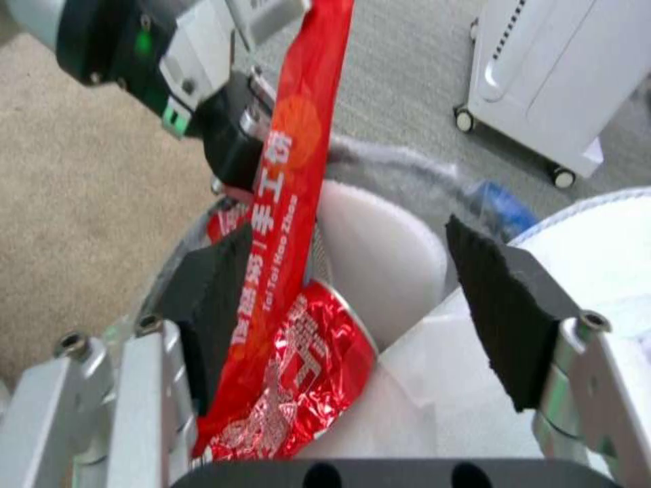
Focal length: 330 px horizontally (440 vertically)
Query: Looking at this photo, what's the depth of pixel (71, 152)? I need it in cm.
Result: It's about 57.9 cm away.
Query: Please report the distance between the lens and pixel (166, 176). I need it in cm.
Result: I'd say 60.0 cm.
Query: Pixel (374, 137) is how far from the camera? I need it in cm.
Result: Roughly 80.1 cm from the viewpoint.
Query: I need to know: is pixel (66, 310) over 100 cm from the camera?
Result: Nope
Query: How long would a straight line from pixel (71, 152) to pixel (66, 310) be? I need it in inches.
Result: I'd say 9.6 in.
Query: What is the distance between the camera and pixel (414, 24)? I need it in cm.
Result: Approximately 116.4 cm.
